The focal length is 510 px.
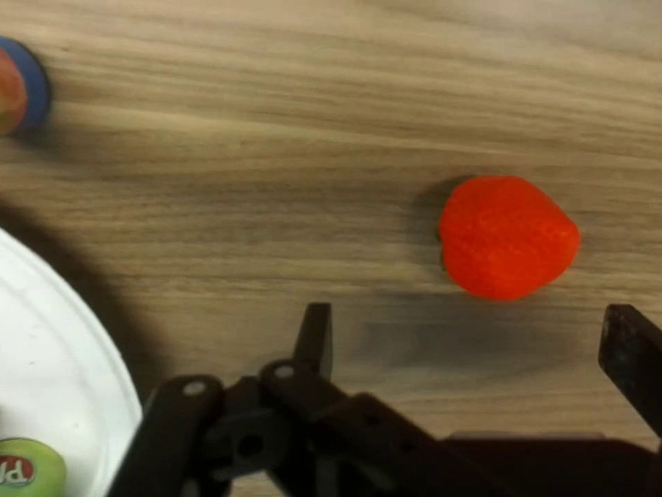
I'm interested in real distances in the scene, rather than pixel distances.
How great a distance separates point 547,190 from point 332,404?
0.137 meters

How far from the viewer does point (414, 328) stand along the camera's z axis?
0.219 metres

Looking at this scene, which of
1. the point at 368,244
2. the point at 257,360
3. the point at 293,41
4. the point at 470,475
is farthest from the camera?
the point at 257,360

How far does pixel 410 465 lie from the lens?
79mm

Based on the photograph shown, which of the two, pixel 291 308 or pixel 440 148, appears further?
pixel 291 308

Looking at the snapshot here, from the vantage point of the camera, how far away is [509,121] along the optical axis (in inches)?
7.20

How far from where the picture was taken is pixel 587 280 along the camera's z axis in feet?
0.680

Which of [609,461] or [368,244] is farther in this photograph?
[368,244]

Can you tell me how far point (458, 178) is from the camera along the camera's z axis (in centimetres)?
19.2

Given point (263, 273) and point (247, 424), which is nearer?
point (247, 424)

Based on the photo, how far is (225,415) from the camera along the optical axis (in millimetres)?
110

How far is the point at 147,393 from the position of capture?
23.6 cm

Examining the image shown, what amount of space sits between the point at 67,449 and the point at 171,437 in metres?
0.188

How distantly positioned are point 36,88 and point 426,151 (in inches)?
5.30

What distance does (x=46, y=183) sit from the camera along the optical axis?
199mm

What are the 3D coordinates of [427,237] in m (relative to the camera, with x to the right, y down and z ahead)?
(0.039, -0.005, 0.202)

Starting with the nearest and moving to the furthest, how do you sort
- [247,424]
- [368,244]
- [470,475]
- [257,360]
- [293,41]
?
[470,475] → [247,424] → [293,41] → [368,244] → [257,360]

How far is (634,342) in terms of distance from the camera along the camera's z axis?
0.133m

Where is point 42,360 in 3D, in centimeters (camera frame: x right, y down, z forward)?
(-12.3, 4.8, 22.8)

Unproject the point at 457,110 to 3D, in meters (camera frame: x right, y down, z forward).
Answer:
(0.046, -0.051, 0.182)

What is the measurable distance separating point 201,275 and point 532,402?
16.2cm

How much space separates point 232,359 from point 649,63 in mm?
202

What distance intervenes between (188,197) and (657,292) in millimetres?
200
